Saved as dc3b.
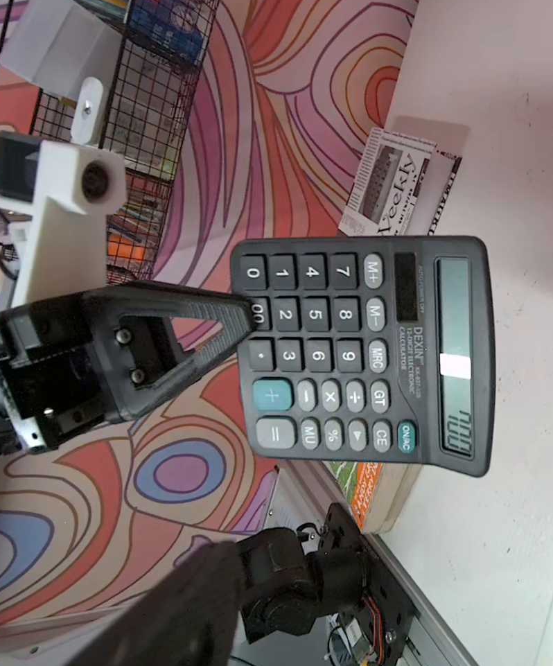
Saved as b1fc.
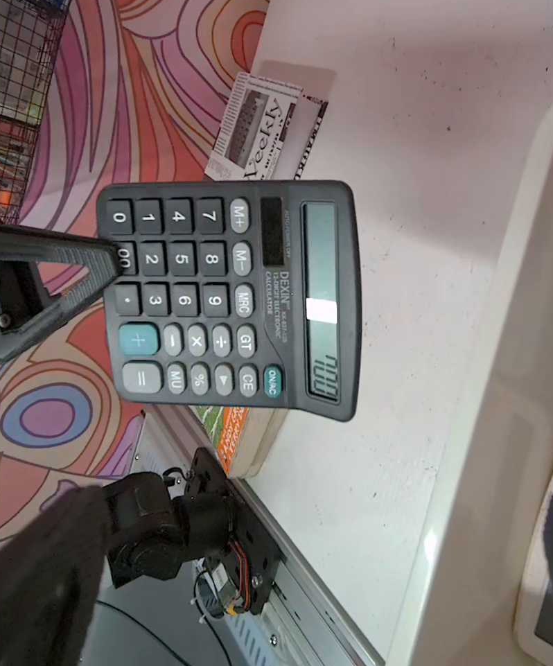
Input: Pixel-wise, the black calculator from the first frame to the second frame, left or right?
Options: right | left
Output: left
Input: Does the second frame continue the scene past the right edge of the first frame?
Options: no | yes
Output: yes
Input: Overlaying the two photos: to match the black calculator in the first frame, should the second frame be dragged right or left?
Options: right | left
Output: right
